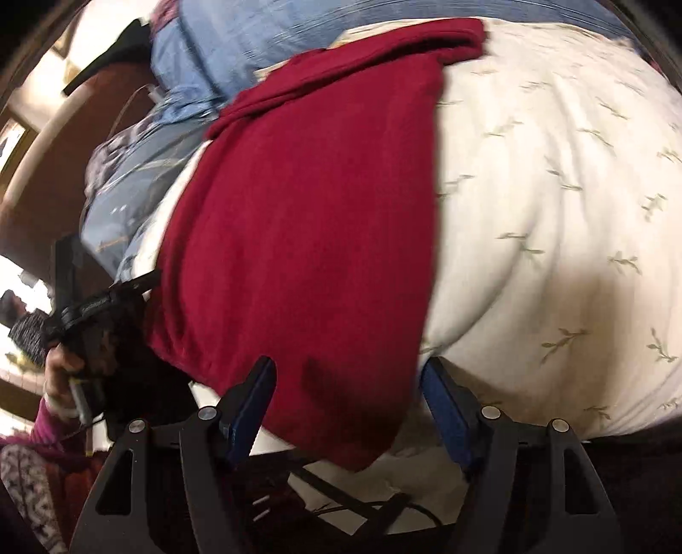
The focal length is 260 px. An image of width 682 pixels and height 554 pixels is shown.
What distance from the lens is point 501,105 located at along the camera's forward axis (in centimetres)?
10.4

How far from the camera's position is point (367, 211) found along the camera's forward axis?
0.127 m

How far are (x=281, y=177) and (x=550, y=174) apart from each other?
0.553 feet

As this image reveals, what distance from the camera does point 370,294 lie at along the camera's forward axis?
0.116 metres

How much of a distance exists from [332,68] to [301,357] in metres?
0.263

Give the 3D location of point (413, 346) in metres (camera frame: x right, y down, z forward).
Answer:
(0.029, 0.024, 0.107)

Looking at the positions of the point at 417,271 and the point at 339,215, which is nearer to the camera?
the point at 417,271

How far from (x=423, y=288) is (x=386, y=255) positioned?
2.2 centimetres

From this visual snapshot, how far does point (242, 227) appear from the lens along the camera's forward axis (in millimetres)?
179

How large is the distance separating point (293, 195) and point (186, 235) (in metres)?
0.136

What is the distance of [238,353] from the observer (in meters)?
0.150

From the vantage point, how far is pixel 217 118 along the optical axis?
0.480 metres

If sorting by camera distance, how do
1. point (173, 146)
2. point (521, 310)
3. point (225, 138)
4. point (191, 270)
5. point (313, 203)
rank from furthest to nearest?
point (173, 146) > point (225, 138) > point (191, 270) > point (313, 203) > point (521, 310)

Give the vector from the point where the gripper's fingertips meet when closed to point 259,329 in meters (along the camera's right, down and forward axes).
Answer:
(-0.050, -0.014, 0.013)

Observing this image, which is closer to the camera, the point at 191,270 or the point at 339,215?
the point at 339,215

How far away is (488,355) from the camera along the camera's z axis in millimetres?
97

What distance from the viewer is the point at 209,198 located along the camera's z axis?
0.224 metres

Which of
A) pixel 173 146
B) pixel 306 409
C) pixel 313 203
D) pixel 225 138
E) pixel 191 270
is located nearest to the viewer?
pixel 306 409

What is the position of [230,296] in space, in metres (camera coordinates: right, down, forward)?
(-0.075, 0.004, 0.162)

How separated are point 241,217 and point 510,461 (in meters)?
0.207

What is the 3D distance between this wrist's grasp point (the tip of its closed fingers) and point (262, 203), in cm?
12.4

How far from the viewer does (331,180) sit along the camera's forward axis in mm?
145

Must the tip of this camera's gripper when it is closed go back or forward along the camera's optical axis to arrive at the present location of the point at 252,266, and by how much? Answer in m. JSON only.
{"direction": "forward", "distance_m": 0.030}

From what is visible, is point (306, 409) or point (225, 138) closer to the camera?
point (306, 409)

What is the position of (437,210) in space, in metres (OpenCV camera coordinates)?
(0.044, -0.038, 0.116)

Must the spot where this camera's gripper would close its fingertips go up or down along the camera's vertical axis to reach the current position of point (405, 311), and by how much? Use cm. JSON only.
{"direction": "up", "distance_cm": 2.7}

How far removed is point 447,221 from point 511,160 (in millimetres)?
48
